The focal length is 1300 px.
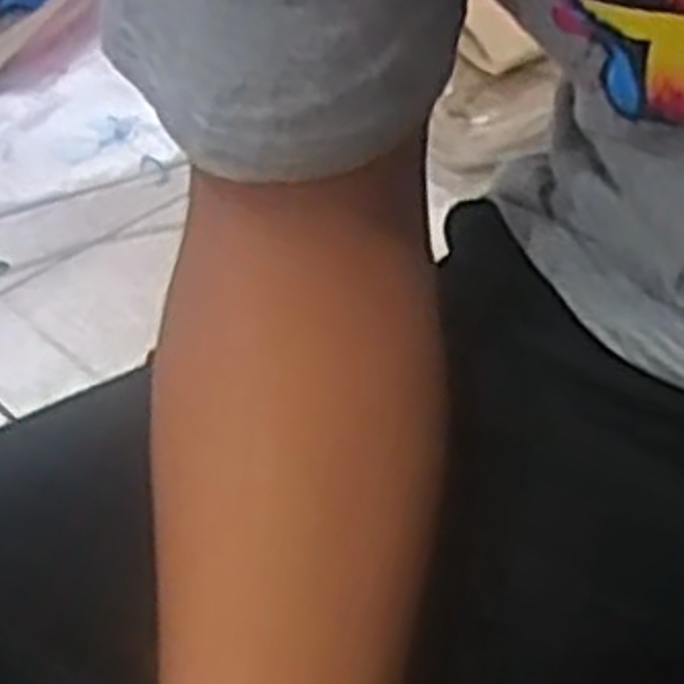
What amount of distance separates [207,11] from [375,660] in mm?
179

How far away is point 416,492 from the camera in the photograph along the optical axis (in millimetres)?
388

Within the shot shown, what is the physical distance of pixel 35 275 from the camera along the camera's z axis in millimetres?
830

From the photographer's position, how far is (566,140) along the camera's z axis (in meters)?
0.486

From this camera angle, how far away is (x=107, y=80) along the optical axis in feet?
3.038

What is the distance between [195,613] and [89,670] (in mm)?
38

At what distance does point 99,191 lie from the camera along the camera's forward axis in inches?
34.78

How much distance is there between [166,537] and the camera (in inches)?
14.60

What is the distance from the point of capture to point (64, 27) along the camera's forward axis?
3.154 feet

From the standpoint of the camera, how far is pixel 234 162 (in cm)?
36.9

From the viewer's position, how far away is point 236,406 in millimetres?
379

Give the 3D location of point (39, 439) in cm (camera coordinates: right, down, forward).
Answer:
(-10.7, 3.4, 45.5)

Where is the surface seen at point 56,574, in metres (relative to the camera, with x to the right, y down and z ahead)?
(-0.083, 0.067, 0.376)

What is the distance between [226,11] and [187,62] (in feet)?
0.101

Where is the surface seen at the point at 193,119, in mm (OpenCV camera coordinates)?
(-43, -65, 373)
